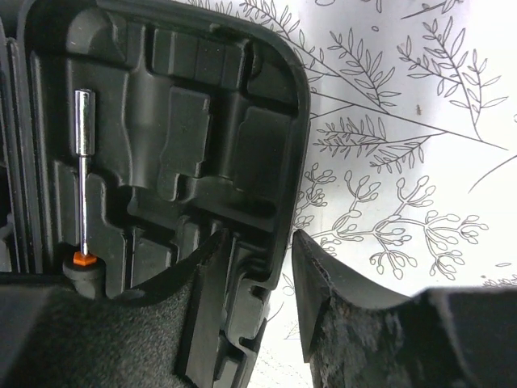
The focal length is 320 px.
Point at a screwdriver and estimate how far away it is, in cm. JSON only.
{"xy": [85, 97], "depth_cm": 15.9}
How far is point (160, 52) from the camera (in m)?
0.14
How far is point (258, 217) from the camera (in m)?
0.16
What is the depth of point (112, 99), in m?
0.16
